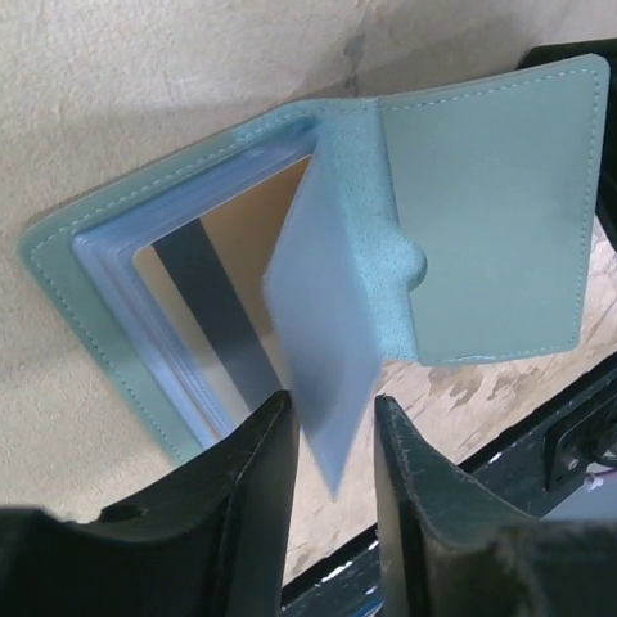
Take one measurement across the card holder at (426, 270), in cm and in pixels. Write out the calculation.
Physical size: about 15.0 cm
Opposite edges: (116, 385), (597, 160)
Size in the image = sqrt((597 - 116)^2 + (385 - 160)^2) = 531 px
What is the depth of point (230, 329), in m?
0.17
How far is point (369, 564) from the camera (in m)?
0.31
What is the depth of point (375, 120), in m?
0.15
